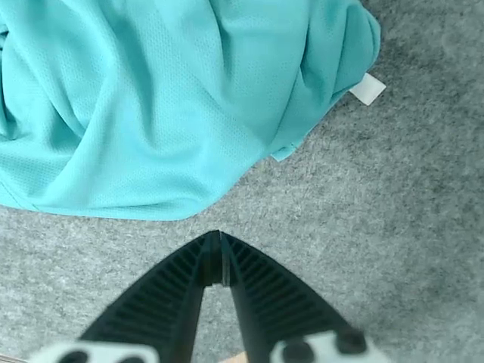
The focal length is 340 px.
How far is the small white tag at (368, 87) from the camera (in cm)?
16.4
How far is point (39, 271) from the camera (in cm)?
22.1
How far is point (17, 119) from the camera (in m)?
0.170
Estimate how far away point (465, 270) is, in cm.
23.0
